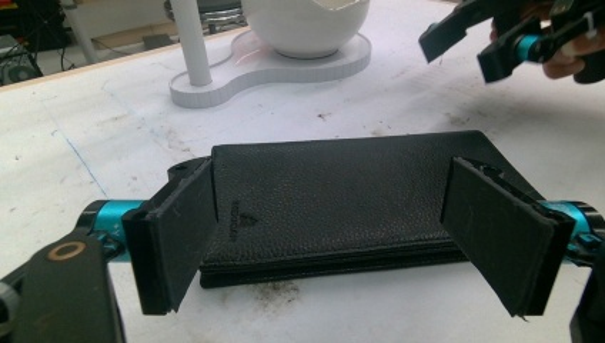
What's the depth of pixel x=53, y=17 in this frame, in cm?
191.9 cm

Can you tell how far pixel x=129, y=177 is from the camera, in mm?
206 mm

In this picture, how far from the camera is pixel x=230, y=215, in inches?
6.4 in

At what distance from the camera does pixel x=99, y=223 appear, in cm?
7.7 cm

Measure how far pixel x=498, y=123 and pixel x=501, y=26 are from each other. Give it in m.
0.080 m

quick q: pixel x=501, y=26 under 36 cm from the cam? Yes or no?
yes

